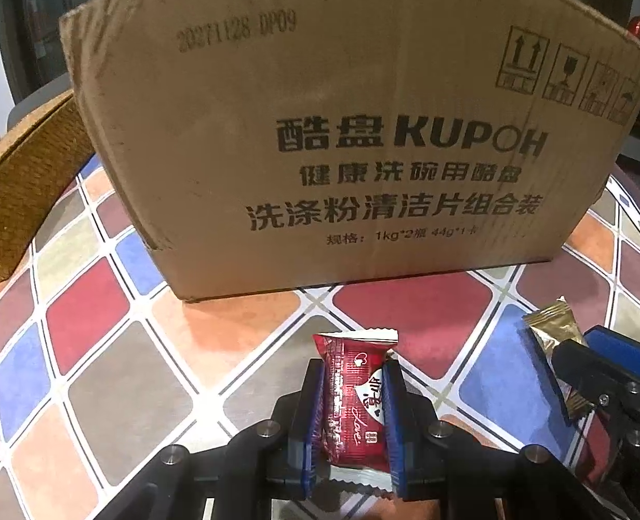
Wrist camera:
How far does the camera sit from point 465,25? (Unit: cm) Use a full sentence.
Point 465,25 is at a depth of 6.6cm.
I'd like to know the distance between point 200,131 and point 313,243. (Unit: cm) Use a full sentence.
The distance separating point 200,131 and point 313,243 is roughly 6.7cm.
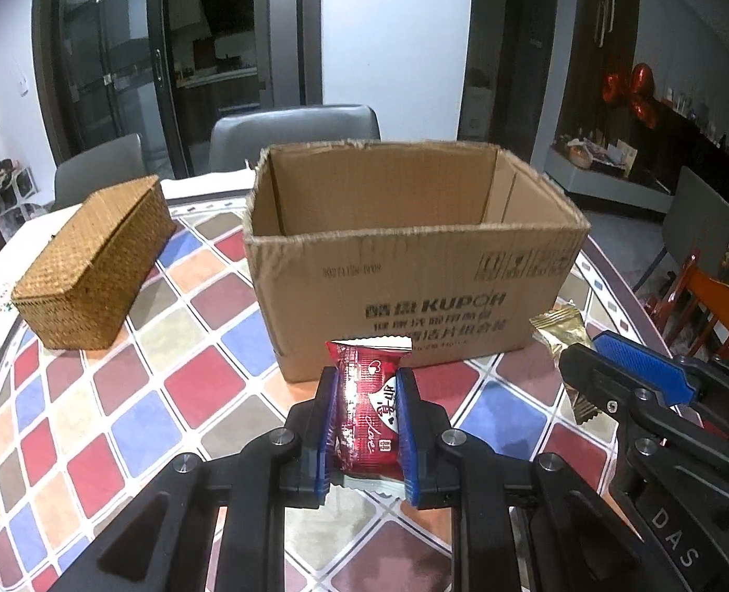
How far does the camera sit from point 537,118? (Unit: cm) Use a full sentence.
Point 537,118 is at a depth of 211.2cm.
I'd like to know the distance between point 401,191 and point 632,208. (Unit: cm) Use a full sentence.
The distance separating point 401,191 and point 632,208 is roughly 295.2cm.
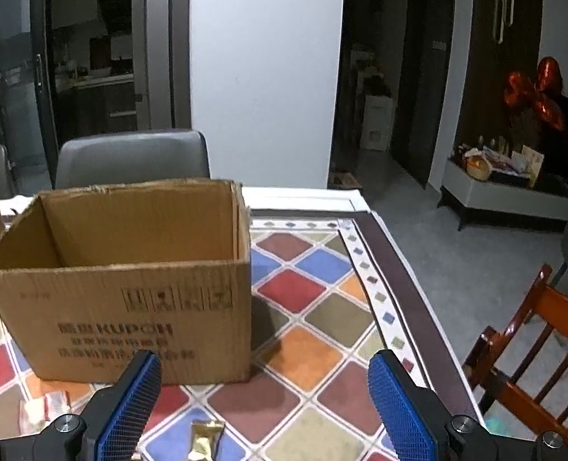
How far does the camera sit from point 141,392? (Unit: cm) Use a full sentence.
Point 141,392 is at a depth of 9.0cm.
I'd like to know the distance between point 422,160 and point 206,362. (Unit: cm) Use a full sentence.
The distance separating point 422,160 and point 206,362 is roughly 293.2cm.
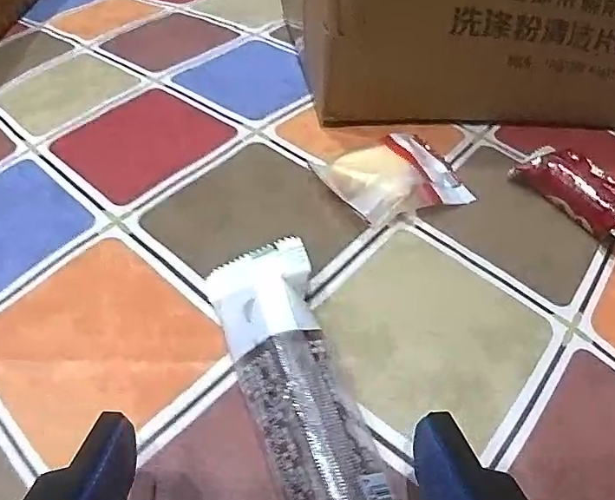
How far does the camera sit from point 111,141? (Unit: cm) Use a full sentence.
Point 111,141 is at a depth of 22.6cm.
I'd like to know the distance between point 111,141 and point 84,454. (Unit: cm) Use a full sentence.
The distance separating point 111,141 and point 84,454 is roughly 16.7cm.
